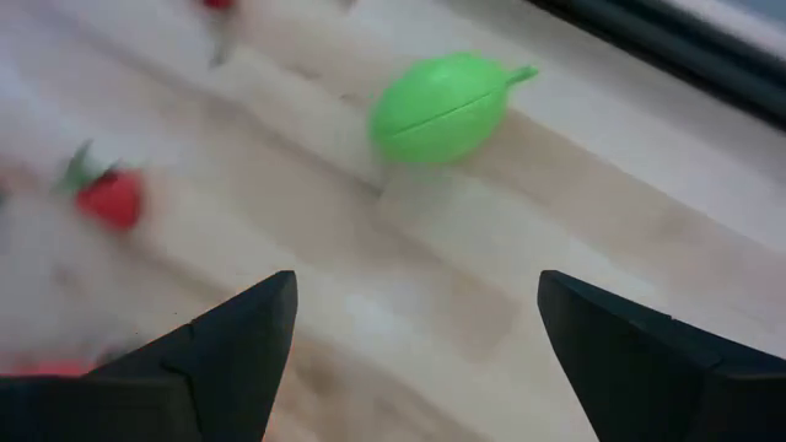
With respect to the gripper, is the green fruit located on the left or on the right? Should be right.
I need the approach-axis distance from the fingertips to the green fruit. Approx. 9.1 centimetres.
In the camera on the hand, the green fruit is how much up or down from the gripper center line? A correction of 3.9 centimetres up.
